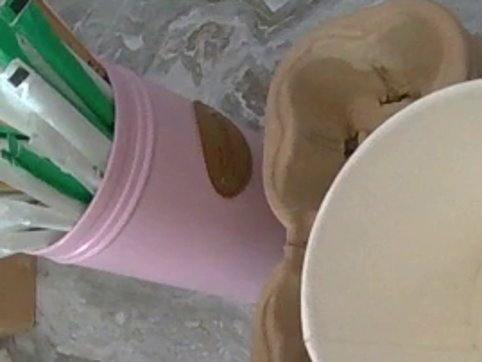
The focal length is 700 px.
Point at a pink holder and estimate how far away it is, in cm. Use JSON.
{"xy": [156, 223], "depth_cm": 34.1}
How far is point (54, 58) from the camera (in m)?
0.28
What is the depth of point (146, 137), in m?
0.33
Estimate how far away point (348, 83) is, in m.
0.35
